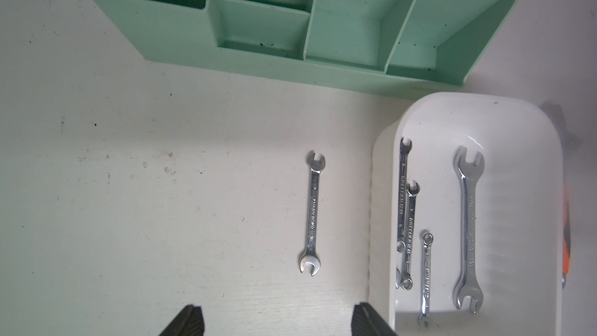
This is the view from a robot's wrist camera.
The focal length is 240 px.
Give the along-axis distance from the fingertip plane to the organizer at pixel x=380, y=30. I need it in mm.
222 millimeters
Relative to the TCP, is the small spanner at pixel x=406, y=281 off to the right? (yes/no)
Yes
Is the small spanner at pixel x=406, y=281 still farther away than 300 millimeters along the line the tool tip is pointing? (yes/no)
No
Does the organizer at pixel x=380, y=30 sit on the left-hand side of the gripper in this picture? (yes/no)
No
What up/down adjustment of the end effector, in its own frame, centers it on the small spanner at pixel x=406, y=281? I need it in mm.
129 millimeters down
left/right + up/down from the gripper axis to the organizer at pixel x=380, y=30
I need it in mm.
102 millimeters right, then 104 millimeters up
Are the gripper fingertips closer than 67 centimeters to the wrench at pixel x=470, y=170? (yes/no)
Yes
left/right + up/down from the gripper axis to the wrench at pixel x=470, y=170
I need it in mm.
221 millimeters right, then 30 millimeters down
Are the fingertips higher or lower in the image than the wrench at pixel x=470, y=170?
Lower
